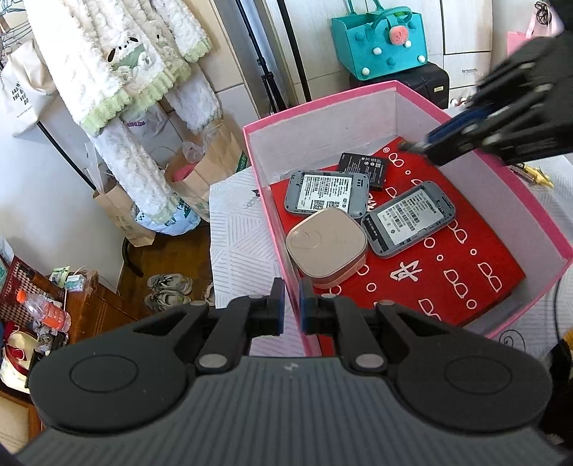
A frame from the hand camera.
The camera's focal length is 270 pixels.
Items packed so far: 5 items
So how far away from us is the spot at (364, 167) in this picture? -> around 329 millimetres
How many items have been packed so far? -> So far, 5 items have been packed.
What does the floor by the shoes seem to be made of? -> Dark wood
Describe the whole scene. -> An open box with pink edges and a red patterned lining sits in a cluttered room, holding a few dark items with white labels and a rounded beige item. A black gripper is in front of it, and a blurry dark shape reaches in from the right. Around it are hanging fluffy fabric, paper bags, shoes and a teal handbag.
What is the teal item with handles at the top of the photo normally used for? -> Carrying personal belongings
